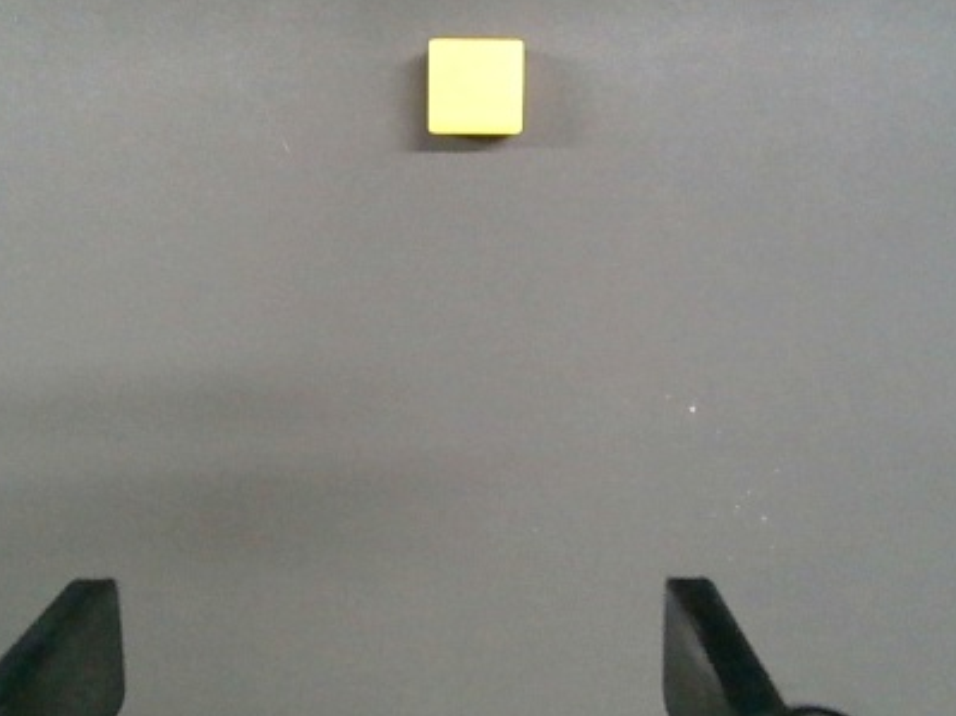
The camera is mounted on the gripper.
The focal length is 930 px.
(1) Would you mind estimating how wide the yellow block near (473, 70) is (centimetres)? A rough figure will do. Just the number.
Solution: 5
